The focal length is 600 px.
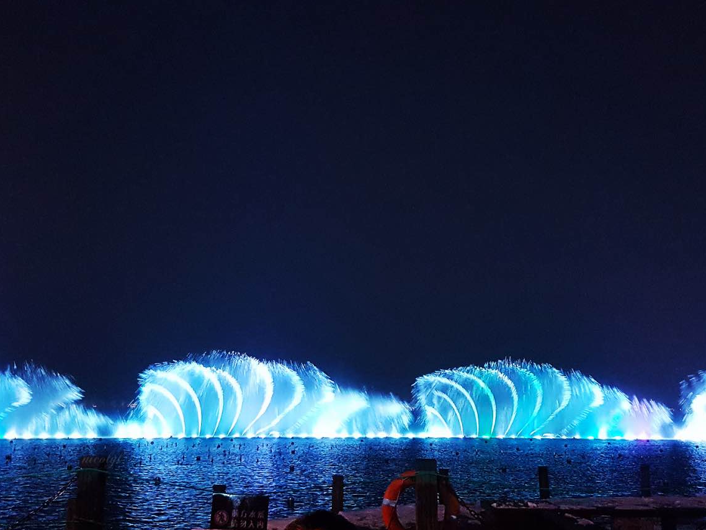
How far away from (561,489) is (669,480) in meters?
15.2

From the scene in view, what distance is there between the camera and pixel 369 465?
72.9 metres

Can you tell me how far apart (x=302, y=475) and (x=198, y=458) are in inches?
971

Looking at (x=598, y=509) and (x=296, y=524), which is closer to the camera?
(x=296, y=524)

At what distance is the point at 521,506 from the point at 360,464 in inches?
2240

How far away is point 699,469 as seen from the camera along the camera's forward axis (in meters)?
70.8

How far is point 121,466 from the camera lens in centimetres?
6976

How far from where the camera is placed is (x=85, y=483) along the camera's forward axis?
35.3ft

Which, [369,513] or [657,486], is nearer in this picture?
[369,513]

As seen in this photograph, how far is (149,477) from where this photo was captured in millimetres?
56447

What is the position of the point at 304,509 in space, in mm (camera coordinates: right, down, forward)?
(-2885, 14505, 35580)

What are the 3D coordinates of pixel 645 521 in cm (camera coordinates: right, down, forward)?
(887, 778, 1830)

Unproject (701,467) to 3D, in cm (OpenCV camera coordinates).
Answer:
(4236, 2472, 7343)

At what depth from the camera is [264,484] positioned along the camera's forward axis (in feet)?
168

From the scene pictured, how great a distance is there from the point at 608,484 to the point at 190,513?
38.6 meters

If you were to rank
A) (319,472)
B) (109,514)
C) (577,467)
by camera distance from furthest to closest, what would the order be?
(577,467)
(319,472)
(109,514)

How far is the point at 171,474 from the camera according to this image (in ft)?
194

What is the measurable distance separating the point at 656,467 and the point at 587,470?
10.3 m

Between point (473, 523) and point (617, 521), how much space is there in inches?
173

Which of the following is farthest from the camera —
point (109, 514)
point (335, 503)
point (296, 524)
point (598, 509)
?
point (109, 514)

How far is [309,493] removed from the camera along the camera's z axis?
1749 inches

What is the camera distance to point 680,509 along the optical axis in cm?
1914

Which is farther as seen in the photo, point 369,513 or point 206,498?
point 206,498
